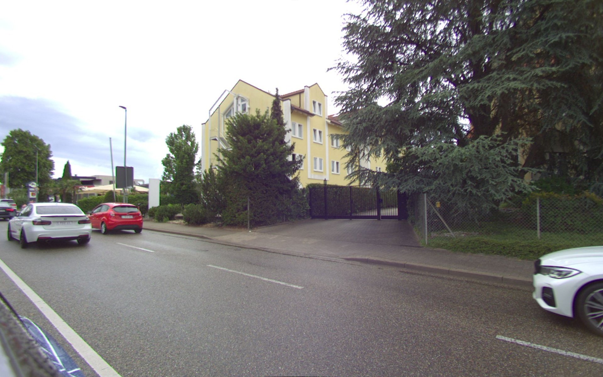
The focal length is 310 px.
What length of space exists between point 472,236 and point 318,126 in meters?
27.9

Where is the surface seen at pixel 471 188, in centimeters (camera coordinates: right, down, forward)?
(472, 4, 846)

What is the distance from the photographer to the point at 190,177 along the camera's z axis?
140 ft

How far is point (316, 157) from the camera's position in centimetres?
3520

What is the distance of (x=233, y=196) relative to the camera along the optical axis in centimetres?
1550

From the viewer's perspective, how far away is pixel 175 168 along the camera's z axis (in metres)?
41.5

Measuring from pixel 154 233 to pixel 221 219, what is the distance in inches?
132

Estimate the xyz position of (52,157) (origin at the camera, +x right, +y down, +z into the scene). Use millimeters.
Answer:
(-60154, -7249, 77214)

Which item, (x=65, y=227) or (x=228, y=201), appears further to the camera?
(x=228, y=201)

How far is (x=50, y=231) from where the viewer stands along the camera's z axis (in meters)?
8.87

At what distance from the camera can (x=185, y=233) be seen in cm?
1459

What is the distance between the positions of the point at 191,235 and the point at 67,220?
18.1 ft

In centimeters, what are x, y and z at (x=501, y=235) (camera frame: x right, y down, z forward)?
(615, 141, 944)

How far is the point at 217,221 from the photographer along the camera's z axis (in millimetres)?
16504

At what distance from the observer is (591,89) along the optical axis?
859cm

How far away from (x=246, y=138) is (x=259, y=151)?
97 centimetres

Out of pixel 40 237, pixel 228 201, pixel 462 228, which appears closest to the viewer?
pixel 40 237

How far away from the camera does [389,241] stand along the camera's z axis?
1073 centimetres

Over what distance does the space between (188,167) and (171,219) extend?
2230 cm

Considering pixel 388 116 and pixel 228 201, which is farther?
pixel 228 201

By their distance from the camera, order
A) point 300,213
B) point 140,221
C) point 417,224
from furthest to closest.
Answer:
point 300,213 → point 140,221 → point 417,224

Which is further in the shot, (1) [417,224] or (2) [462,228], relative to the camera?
(1) [417,224]

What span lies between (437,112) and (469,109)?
2.29 meters
